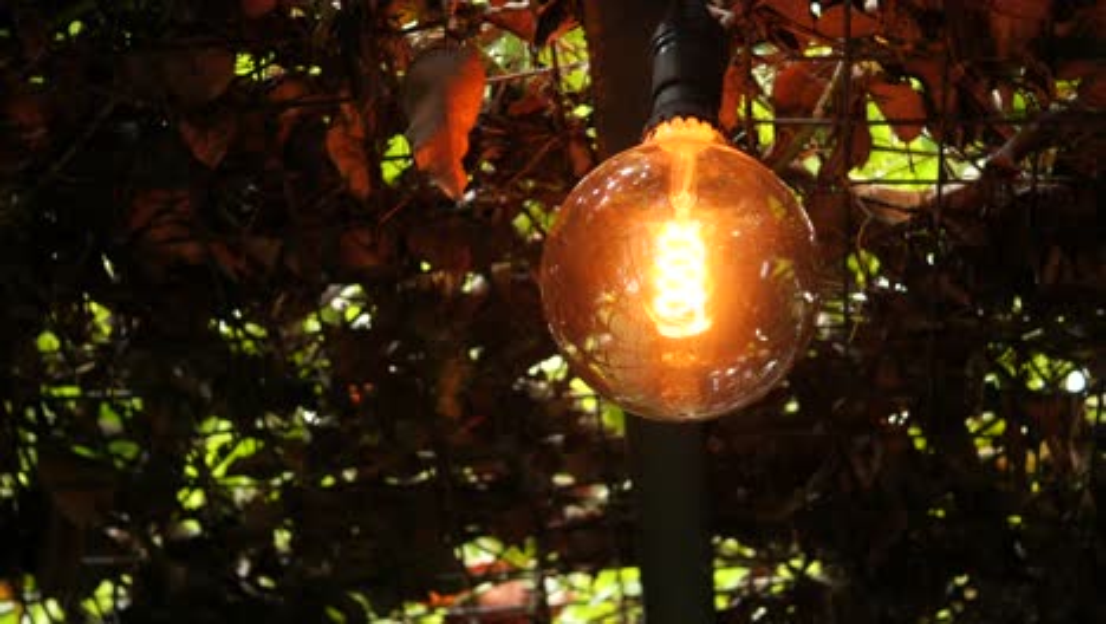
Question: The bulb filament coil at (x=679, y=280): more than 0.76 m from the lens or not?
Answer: yep

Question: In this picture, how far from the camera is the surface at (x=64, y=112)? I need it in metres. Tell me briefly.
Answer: Approximately 1.350 m.

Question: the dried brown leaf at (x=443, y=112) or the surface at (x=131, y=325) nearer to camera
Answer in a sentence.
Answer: The dried brown leaf at (x=443, y=112) is nearer.

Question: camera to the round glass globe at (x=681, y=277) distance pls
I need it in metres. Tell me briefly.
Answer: 1.020 m from the camera.

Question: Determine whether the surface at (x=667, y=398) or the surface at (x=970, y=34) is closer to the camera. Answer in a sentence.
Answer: The surface at (x=667, y=398) is in front.

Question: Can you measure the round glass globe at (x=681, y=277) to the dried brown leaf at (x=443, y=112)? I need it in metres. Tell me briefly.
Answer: Looks like 0.183 m.

